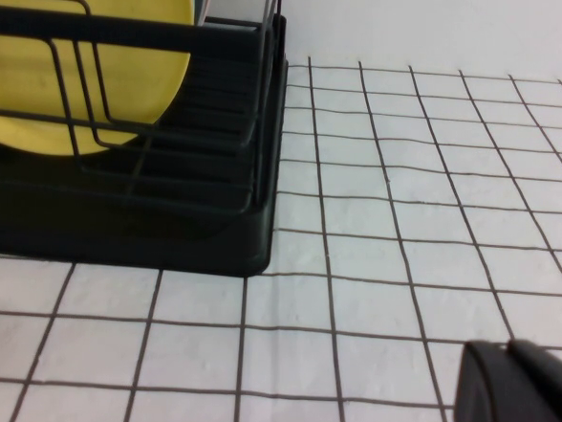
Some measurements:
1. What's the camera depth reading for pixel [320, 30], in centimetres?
59.5
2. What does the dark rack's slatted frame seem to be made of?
Black-coated metal wire or plastic
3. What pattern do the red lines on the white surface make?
The lines on the white surface are black, not red, and they make a grid.
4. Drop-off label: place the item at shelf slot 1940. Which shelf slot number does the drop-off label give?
Slot 1940
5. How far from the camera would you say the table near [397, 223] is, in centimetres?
41.7
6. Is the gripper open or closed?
It can't be told for sure, as only a dark part of it shows at the bottom right corner.
